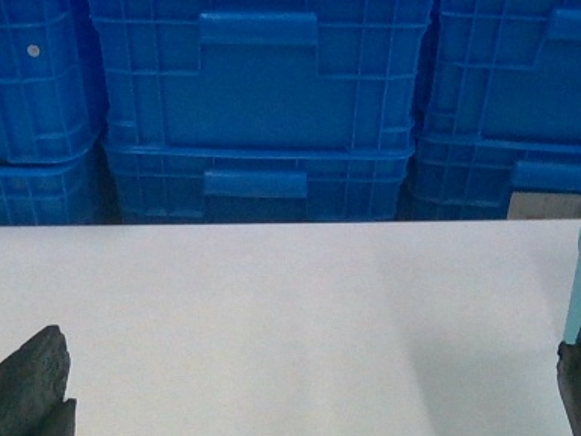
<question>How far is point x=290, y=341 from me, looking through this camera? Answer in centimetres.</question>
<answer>46.1</answer>
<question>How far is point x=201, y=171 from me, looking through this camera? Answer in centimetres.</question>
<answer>61.5</answer>
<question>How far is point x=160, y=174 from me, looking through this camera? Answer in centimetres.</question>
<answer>61.9</answer>
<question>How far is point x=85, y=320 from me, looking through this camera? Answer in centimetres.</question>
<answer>47.6</answer>
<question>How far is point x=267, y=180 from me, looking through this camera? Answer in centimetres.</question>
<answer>60.8</answer>
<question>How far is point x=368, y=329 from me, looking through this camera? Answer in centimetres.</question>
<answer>47.4</answer>
